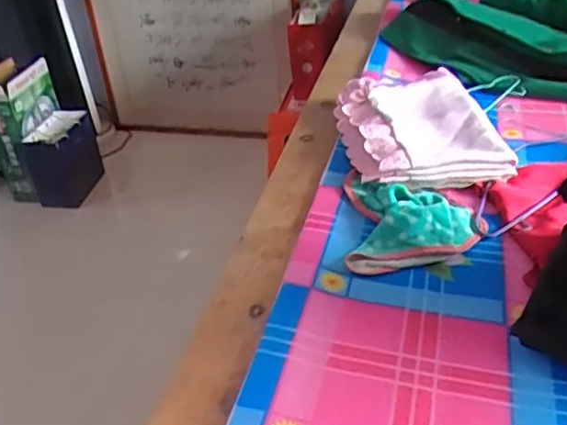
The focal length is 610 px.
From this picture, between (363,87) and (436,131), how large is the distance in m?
0.168

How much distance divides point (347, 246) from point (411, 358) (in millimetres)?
215

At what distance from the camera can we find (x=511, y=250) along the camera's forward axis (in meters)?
0.848

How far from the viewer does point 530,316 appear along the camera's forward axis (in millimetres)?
703

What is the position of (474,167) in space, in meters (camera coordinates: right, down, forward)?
(0.300, -0.071, 0.957)

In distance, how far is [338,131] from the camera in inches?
43.01

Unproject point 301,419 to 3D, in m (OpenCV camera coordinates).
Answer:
(0.019, 0.215, 0.638)

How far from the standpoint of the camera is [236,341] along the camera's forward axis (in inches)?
28.59

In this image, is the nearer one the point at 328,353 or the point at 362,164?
the point at 328,353

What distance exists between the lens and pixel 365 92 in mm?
1119

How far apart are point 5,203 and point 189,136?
736 millimetres

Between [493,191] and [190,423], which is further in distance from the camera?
[493,191]

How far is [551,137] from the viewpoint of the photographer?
1090mm

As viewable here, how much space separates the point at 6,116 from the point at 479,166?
66.55 inches

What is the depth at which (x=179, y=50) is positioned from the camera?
7.335 ft

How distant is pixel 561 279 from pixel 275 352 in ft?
1.099

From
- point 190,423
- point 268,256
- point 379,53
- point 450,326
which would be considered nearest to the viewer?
point 190,423

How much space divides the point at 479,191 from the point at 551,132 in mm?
254

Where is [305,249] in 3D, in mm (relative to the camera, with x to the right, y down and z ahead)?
(32, 53, 889)

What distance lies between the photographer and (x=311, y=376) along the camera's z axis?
67.9cm

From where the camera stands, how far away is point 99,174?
2.307m

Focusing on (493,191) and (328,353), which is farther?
(493,191)

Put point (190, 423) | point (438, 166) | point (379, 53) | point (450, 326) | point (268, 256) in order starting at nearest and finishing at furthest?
1. point (190, 423)
2. point (450, 326)
3. point (268, 256)
4. point (438, 166)
5. point (379, 53)
